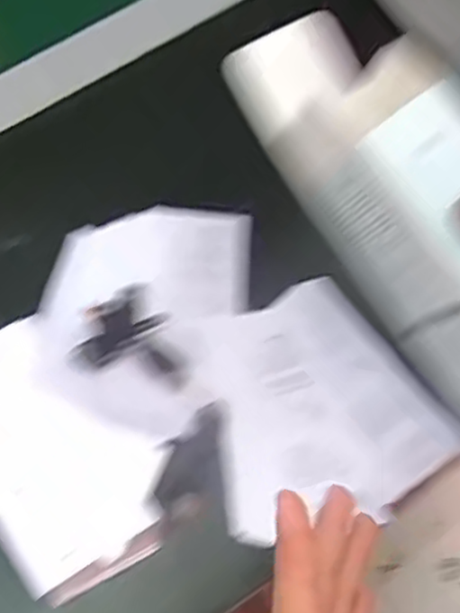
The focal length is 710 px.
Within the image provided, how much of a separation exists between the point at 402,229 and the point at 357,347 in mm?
95

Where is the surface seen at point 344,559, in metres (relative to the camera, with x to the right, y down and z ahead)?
(0.048, 0.106, 0.290)

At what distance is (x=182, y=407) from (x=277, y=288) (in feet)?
0.327

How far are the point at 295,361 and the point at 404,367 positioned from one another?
59 millimetres

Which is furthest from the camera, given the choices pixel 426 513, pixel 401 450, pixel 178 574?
pixel 426 513

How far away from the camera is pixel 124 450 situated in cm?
32.1

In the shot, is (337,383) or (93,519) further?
(337,383)

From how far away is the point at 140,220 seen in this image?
405 mm

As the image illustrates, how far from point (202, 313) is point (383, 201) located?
118mm

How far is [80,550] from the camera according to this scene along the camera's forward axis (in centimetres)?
29.3

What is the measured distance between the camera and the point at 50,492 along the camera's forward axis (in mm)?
302

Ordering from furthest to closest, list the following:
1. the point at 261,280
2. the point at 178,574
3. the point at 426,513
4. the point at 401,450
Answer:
the point at 426,513
the point at 261,280
the point at 401,450
the point at 178,574

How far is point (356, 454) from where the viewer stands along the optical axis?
0.375 metres

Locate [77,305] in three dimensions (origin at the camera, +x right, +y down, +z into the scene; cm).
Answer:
(-7.9, 0.1, 36.5)

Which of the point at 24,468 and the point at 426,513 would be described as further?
the point at 426,513

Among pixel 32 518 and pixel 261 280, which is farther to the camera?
pixel 261 280

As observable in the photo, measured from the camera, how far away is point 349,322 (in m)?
0.407

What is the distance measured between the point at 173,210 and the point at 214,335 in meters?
0.075

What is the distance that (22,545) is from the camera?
0.290 metres

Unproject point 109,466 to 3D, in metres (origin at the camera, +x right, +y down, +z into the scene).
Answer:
(-0.056, 0.074, 0.316)

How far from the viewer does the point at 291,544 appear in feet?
0.862

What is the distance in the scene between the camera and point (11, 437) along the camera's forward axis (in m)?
0.308

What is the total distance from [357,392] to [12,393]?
183 mm
